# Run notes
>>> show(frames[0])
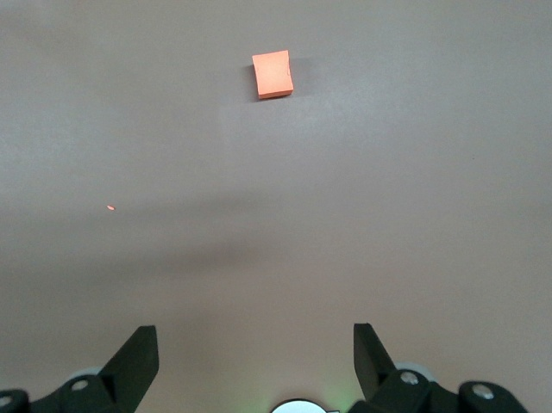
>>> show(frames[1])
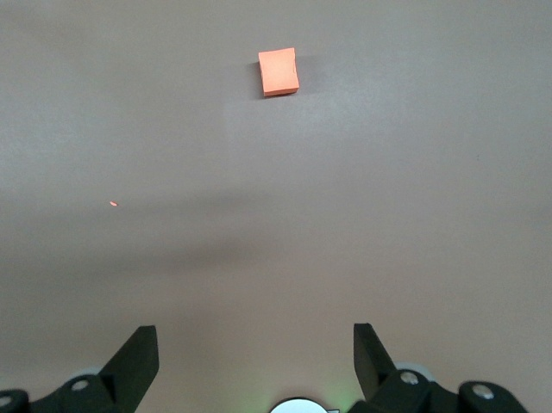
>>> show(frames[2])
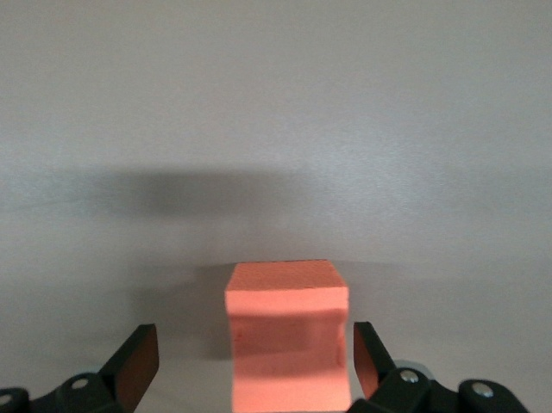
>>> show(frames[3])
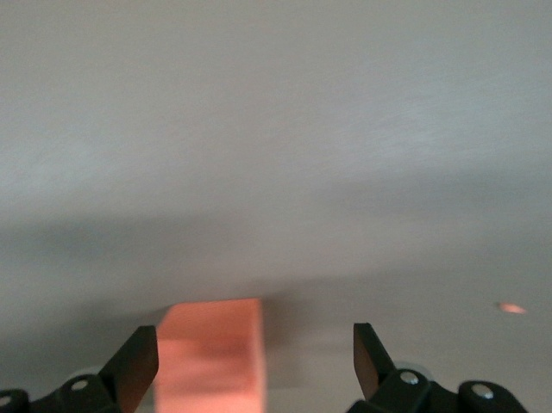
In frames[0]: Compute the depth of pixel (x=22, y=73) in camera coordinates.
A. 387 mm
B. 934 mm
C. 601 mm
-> C.
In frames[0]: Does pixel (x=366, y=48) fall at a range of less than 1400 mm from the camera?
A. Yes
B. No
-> A.
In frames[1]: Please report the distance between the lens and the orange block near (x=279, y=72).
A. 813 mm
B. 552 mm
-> B.
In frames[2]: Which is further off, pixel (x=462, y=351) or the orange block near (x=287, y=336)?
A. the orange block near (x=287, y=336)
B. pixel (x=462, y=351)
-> B.
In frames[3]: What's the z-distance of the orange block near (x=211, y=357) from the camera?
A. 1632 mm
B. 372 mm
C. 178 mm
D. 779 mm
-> C.
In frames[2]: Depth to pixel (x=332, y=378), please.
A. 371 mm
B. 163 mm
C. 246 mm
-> B.
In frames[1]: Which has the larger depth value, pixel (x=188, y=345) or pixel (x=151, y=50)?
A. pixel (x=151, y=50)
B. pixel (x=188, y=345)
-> B.
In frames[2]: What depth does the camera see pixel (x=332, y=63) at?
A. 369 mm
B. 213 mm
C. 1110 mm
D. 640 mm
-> B.
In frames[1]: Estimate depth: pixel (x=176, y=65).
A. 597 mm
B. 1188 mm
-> A.
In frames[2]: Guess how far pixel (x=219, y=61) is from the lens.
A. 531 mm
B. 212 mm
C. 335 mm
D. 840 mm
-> B.
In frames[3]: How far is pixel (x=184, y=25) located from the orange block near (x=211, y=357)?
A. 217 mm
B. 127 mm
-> A.
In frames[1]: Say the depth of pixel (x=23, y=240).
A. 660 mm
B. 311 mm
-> A.
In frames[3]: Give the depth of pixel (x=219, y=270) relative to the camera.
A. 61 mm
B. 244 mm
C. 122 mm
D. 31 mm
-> B.
